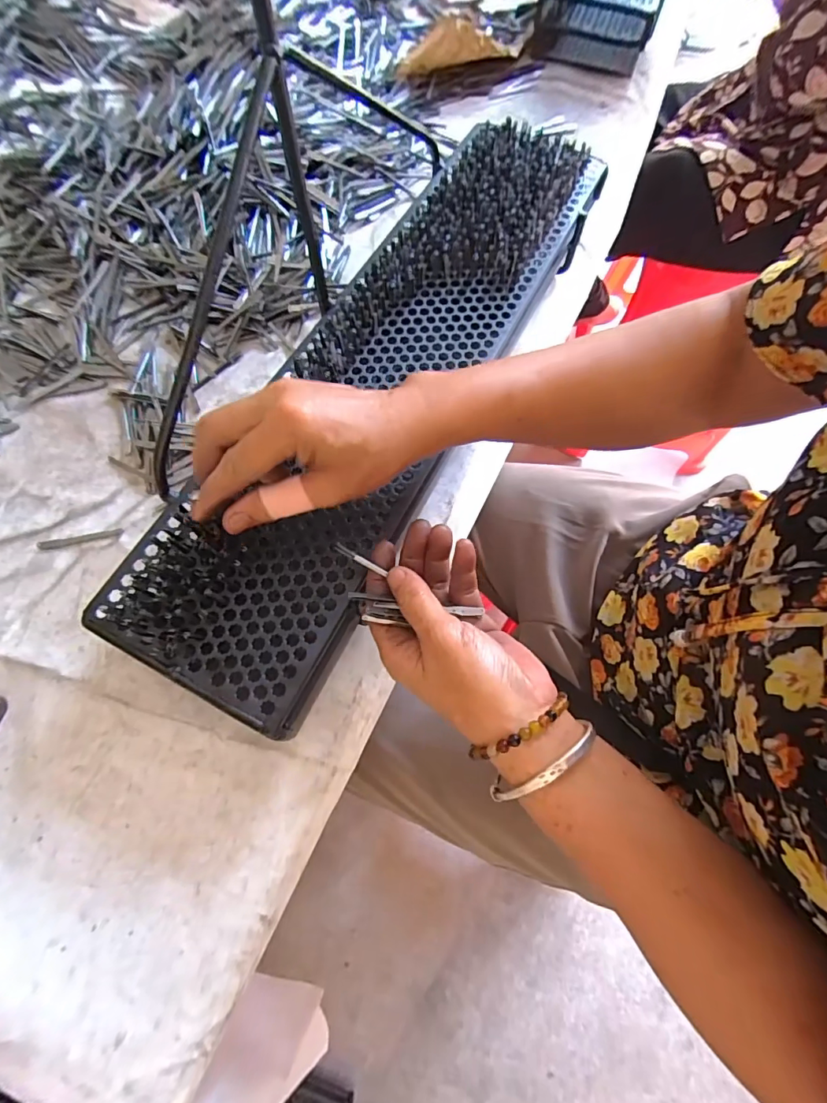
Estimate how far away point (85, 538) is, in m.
0.372
